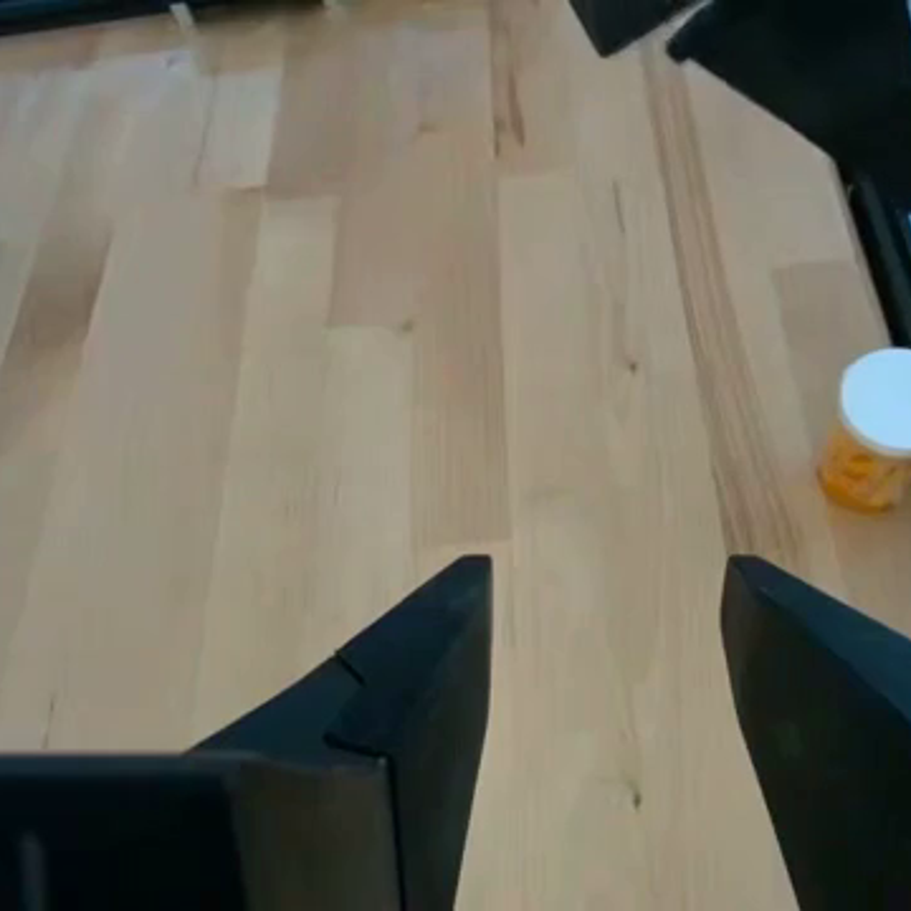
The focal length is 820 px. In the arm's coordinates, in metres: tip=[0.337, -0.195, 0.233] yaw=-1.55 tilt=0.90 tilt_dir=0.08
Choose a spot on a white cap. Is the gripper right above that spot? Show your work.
White cap: pixel (904, 403)
Spot straight below the gripper: (604, 835)
Error right in the image ≈ 0.120 m
Error up in the image ≈ 0.142 m
Image right, in the arm's axes = (cos(yaw), sin(yaw)) = (cos(-1.55), sin(-1.55)) = (0.021, -1.000)
Image up, in the arm's axes = (-sin(yaw), cos(yaw)) = (1.000, 0.021)
Move = error right · image right + error up · image up = 0.120 · (0.021, -1.000) + 0.142 · (1.000, 0.021) = (0.145, -0.117) m
New position = tip + move = (0.337, -0.195) + (0.145, -0.117) = (0.482, -0.312) m
Distance to move = √(0.145² + (-0.117)²) = 0.186 m
Lined up (within 0.02 m)? 0.186 ≥ 0.02, so no
